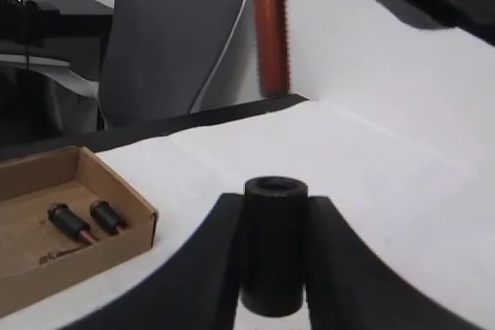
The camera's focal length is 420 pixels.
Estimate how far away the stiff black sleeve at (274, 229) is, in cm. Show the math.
Real span ~ 3.6 cm
Edge pixels: (270, 316), (277, 176)
Apparent span = sqrt((277 - 270)**2 + (316 - 176)**2) = 140 px
Depth = focal length * real span / apparent span = 420 * 3.6 / 140 = 10.8 cm
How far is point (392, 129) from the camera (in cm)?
82.3
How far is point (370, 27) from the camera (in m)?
0.819
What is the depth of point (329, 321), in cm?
8.1
